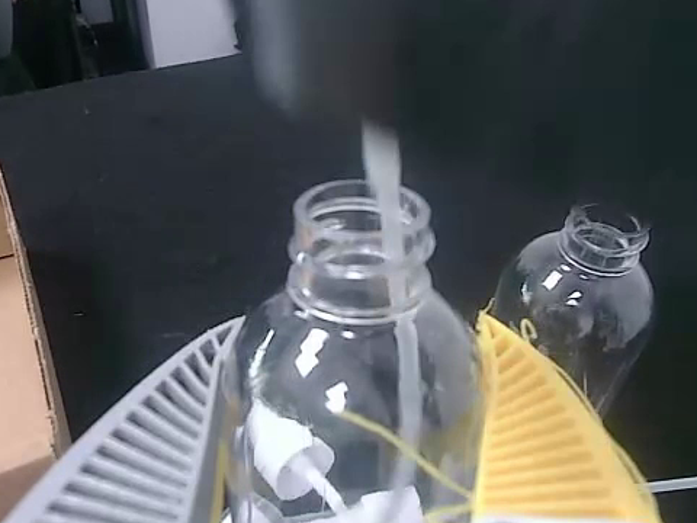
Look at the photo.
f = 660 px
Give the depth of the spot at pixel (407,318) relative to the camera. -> It's roughly 94 mm from the lens.
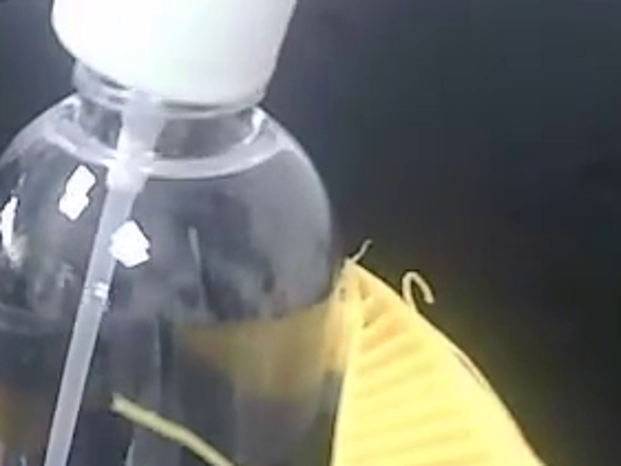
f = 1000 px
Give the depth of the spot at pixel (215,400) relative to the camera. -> It's roughly 105 mm from the lens.
